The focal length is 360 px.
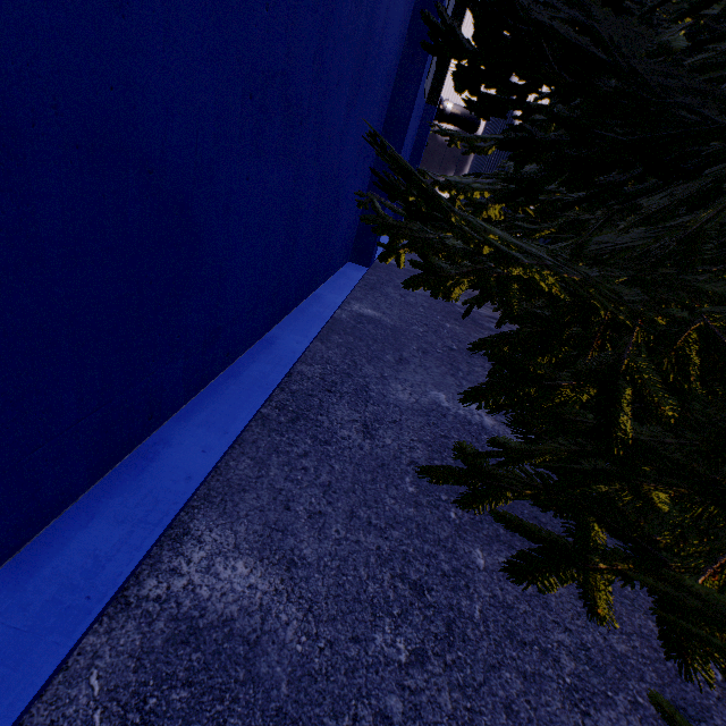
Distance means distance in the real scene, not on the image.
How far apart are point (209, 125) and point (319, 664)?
2.84 meters

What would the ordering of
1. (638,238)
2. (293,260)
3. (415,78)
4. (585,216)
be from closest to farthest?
(638,238), (585,216), (293,260), (415,78)

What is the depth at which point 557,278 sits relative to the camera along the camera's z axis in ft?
5.42

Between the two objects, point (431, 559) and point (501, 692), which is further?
point (431, 559)

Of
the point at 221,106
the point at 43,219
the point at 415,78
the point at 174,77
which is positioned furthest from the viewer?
the point at 415,78

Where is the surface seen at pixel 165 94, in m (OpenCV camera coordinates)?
(-0.92, -1.24, 1.68)

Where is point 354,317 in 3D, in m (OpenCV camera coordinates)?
(-0.13, -0.72, 5.68)

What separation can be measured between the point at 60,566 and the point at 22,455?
58cm

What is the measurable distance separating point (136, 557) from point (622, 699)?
8.56ft

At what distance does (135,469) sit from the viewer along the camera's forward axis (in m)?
2.25

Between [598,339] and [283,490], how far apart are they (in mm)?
2292

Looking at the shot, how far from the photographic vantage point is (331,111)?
4023mm

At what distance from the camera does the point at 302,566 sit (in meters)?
2.05

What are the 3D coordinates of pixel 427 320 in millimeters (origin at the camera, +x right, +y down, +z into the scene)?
(1151, -764, 6520)

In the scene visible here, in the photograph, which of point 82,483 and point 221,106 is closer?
point 82,483

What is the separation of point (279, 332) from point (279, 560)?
2.84 meters

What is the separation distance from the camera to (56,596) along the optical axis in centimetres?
159

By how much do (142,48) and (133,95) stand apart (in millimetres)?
185

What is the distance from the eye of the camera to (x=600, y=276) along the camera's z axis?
2.27 m

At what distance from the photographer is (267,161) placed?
114 inches

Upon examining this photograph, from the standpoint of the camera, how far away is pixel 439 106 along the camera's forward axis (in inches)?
790

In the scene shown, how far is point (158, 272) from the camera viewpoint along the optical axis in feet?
6.66

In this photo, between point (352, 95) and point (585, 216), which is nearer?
point (585, 216)
